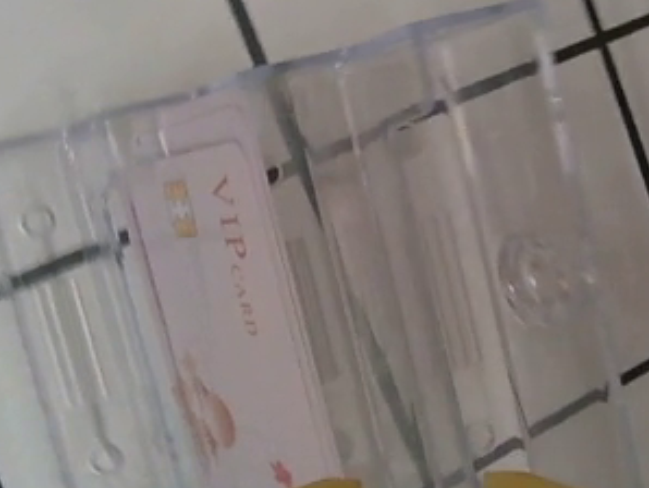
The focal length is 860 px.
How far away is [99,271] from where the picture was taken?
0.218 m

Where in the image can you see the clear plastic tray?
[547, 140]

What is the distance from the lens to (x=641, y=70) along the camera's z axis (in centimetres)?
25.5

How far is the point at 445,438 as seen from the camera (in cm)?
24.5

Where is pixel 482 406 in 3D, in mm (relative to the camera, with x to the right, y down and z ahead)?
(46, 47, 248)

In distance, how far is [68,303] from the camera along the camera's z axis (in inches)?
8.55

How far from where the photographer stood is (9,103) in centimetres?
21.1

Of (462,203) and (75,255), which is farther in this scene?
(462,203)

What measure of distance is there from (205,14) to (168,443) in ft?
0.359

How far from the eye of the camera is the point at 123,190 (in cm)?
21.8

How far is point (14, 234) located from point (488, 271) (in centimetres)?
12.6

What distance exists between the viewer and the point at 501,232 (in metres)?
0.246

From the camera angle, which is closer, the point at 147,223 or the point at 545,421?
the point at 147,223

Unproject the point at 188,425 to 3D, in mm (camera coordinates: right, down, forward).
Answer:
(-34, 46, 225)

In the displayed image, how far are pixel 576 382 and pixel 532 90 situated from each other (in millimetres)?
88

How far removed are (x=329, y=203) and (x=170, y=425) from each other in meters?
0.070

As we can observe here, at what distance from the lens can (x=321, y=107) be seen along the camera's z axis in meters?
0.230
